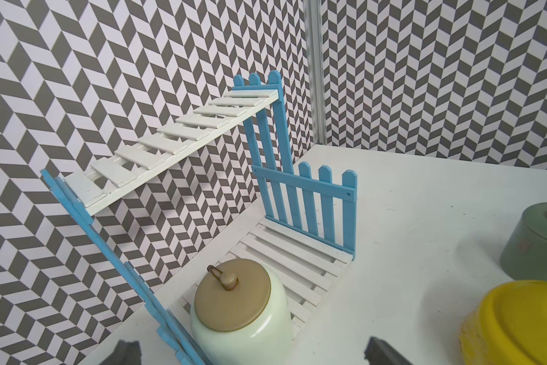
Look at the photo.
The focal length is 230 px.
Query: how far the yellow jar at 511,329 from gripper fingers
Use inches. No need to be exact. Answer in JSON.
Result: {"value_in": 12}
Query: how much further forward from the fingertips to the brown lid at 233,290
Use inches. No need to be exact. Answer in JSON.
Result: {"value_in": 6}
